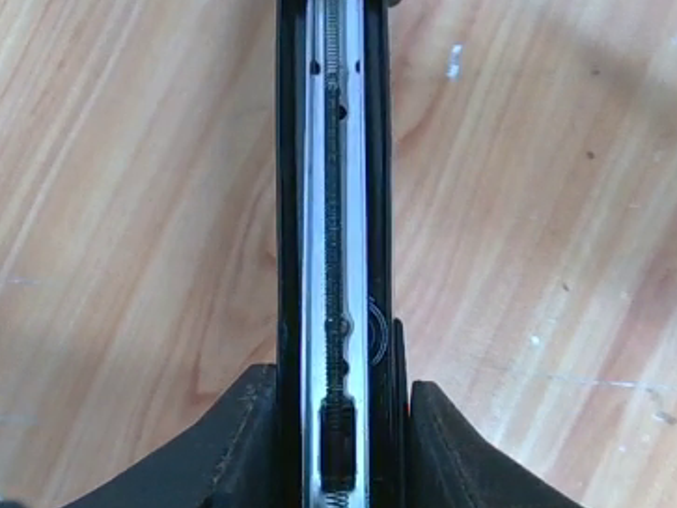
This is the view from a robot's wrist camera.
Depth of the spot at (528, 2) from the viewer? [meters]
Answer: 0.200 m from the camera.
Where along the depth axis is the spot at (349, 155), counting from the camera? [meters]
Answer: Close to 0.145 m.
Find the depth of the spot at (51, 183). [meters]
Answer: That's 0.182 m.
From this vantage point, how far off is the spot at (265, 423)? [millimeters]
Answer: That's 117 mm.
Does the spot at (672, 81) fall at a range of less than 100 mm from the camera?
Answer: nope
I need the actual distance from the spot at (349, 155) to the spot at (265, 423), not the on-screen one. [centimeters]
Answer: Approximately 5.6 cm.
